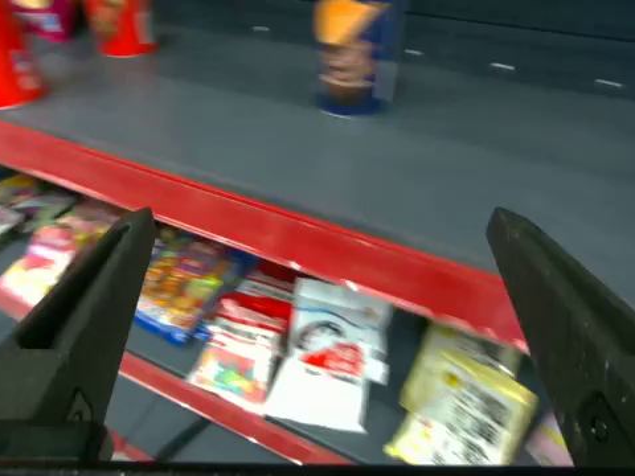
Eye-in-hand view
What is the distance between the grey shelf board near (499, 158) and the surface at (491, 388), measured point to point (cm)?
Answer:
41.2
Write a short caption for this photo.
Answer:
Gripper facing shelves of packaged snacks
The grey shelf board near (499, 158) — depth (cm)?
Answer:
37.8
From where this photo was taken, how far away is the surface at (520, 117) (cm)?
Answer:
43.5
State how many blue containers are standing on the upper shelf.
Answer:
There is one blue container on the upper shelf.
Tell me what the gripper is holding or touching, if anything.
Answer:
The gripper isn't holding anything; its jaws are open and empty.
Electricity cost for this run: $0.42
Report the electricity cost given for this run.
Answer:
The electricity cost for this run is $0.42.
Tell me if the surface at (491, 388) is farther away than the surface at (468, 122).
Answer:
yes
